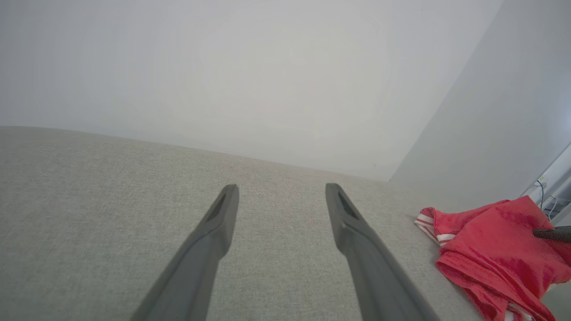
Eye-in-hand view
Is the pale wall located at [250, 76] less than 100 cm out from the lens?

yes

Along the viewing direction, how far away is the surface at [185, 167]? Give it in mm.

307 mm

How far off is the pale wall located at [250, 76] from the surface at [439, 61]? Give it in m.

0.505 m

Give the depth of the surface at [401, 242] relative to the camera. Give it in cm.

30.0 cm

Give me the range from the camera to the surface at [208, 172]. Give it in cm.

31.1 cm

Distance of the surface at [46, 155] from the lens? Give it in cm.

25.0 cm

